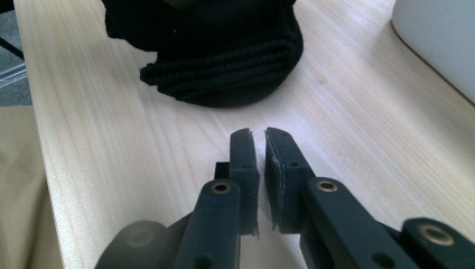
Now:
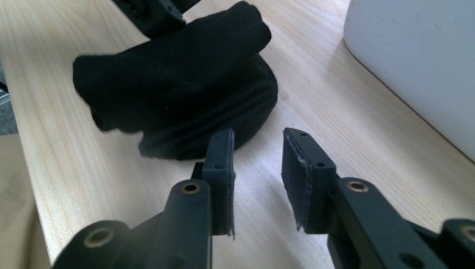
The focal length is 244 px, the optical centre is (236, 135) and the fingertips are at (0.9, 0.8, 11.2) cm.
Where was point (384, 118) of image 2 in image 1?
[437, 111]
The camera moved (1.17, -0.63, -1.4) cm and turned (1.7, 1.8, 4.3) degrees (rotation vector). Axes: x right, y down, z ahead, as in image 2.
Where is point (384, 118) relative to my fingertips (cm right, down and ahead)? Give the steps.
In image 1: (437, 111)
Lens distortion: small
With the camera's turn undone = (437, 111) rotated by (-1.7, -1.8, -4.3) degrees = (422, 104)
Disparity in x = 422 - 384 = 38 px
Pixels from centre = 422 - 236 = 186 px
Depth = (focal length · move right - pixels from centre · move ahead) / disparity = (244 · 1.17 - 186 · (-1.4)) / 38 = (285.48 - (-260.4)) / 38 = 545.88 / 38 = 14.4 cm
Right of the camera = (x - centre x) · depth / focal length = (384 - 236) · 14.4 / 244 = 8.7 cm
Down from the camera = (y - centre y) · depth / focal length = (118 - 135) · 14.4 / 244 = -1.0 cm
From the fingertips = (right, down, depth) - fingertips = (8.7, -1.0, 14.4) - (0.9, 0.8, 11.2) = (7.8, -1.8, 3.2) cm
Would the fingertips close on that exact spot? no
